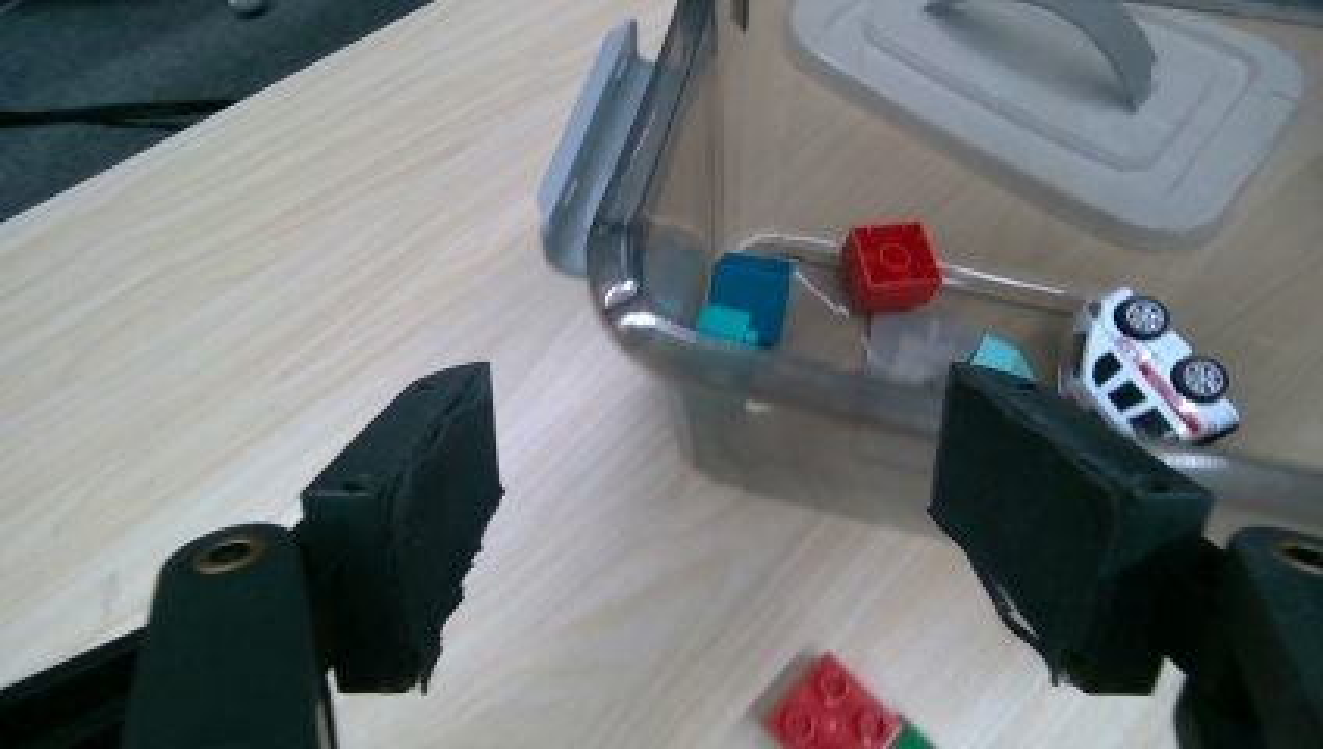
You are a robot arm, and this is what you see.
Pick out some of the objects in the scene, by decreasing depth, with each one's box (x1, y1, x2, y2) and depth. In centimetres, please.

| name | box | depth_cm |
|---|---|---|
| gray plastic lid | [793, 0, 1304, 247] | 35.3 |
| red toy brick | [842, 222, 942, 312] | 28.7 |
| blue toy brick | [708, 253, 793, 346] | 27.9 |
| blue toy brick | [696, 306, 758, 346] | 26.4 |
| blue toy brick | [970, 334, 1036, 381] | 25.6 |
| white toy car | [1058, 287, 1239, 443] | 24.5 |
| clear plastic bin | [540, 0, 1323, 531] | 21.4 |

